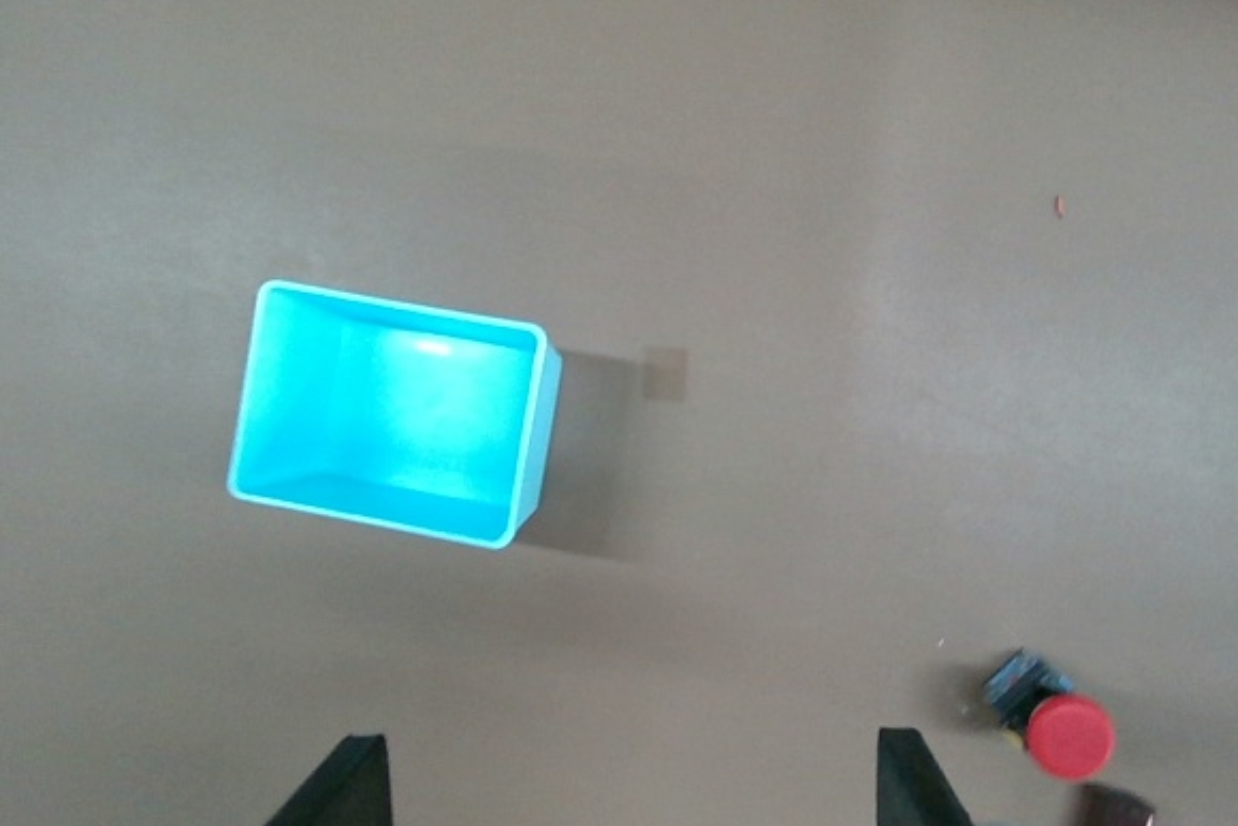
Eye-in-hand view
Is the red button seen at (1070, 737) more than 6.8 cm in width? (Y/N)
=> N
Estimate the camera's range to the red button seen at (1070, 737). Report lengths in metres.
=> approx. 0.380 m
